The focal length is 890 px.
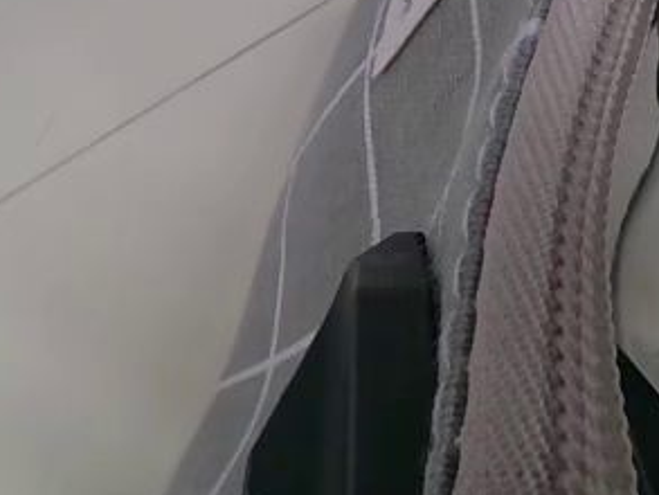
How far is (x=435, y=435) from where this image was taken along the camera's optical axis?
0.064 m

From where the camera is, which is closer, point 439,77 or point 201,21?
point 439,77

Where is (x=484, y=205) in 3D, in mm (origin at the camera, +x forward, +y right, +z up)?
(69, 12, 3)

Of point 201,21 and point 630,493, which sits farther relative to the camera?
point 201,21

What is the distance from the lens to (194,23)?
0.301 metres

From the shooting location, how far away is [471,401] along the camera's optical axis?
0.063 meters

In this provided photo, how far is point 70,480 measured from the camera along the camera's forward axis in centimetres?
17.1

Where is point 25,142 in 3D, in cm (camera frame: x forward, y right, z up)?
(28.0, -9.4, 3.3)

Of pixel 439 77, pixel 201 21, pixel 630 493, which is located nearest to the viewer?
pixel 630 493

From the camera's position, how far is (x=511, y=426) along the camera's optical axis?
2.41 inches

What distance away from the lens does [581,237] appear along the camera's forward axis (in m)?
0.066

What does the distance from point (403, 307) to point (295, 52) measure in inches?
7.97

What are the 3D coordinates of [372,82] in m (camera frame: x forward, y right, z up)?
(0.140, 0.007, 0.026)

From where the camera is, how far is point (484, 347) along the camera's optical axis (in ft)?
0.211

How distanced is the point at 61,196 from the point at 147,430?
0.323 feet

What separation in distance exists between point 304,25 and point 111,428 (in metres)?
0.147

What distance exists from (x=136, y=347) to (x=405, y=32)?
9.7 cm

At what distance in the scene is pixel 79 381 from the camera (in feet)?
0.629

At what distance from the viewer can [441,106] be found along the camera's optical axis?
0.380 feet

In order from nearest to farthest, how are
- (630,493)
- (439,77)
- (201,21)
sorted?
(630,493)
(439,77)
(201,21)
